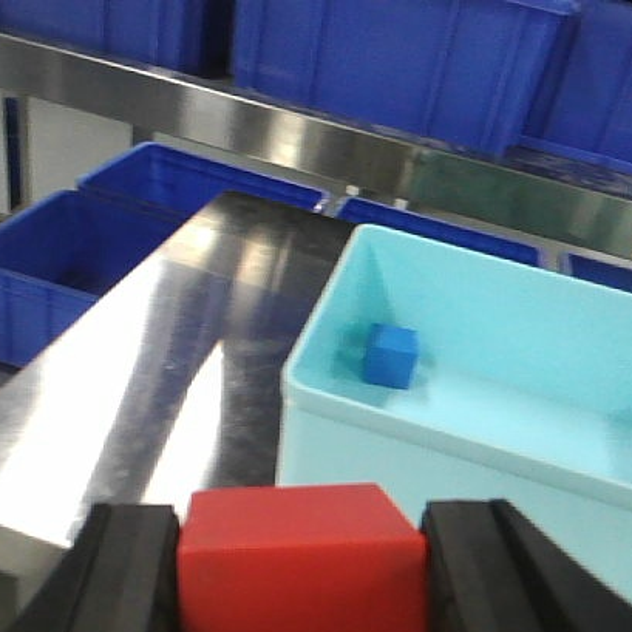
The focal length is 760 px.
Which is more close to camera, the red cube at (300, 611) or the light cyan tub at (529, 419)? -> Should be the red cube.
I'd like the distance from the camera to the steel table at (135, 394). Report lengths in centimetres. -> It's 52.0 cm away.
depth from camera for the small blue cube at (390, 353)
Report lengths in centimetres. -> 55.5 cm, roughly.
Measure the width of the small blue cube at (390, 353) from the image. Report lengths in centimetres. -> My estimate is 4.0 cm.
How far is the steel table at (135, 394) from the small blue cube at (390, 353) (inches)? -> Around 7.3 in, point to point.
